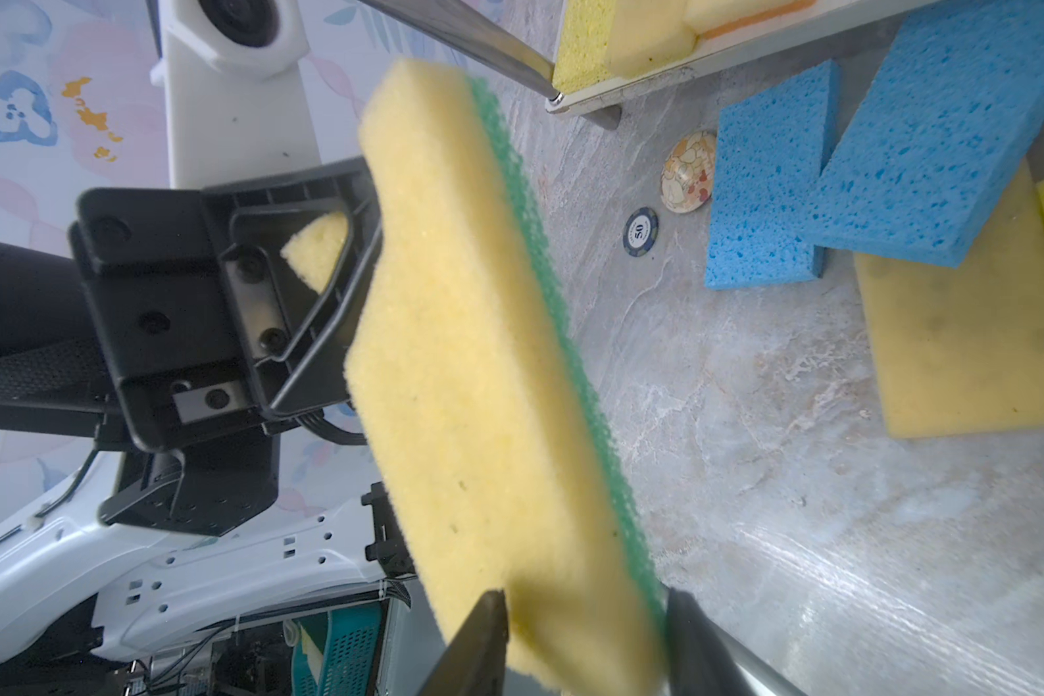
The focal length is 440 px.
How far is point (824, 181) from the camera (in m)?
0.234
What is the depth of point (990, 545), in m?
0.197
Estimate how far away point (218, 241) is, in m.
0.129
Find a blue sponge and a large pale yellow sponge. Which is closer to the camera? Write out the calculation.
Blue sponge: at (764, 187), depth ≈ 28.3 cm
Large pale yellow sponge: at (970, 350), depth ≈ 19.1 cm
Compare the depths: 19.1 < 28.3
Closer: large pale yellow sponge
